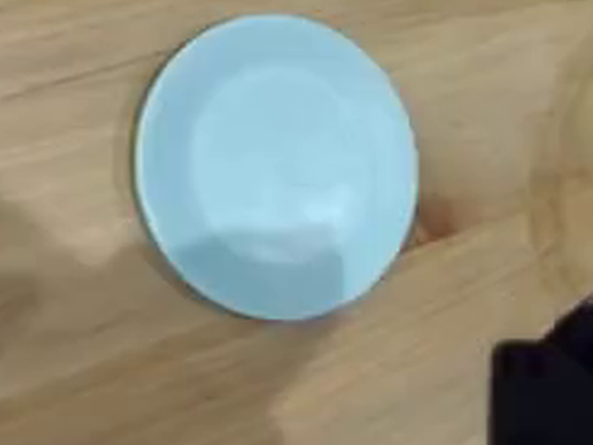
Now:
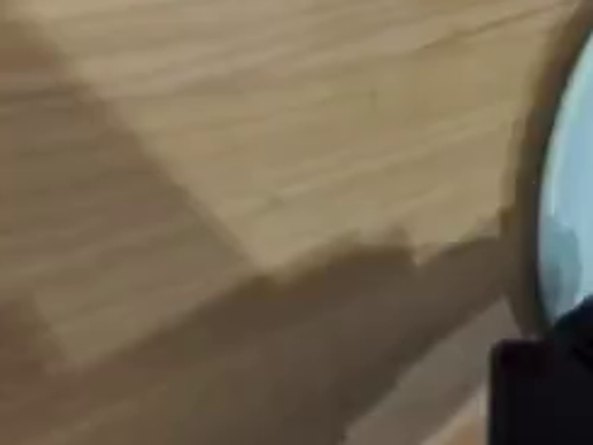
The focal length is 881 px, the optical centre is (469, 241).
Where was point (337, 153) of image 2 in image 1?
out of view
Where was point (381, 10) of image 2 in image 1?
out of view
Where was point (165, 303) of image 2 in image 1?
out of view
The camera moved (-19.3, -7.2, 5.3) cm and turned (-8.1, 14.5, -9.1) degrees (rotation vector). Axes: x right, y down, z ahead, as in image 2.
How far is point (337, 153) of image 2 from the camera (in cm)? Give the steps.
Match in image 1: out of view, so can't triangulate
Depth ≈ 16.1 cm
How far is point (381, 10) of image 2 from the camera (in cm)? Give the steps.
Match in image 1: out of view, so can't triangulate
Depth ≈ 16.2 cm
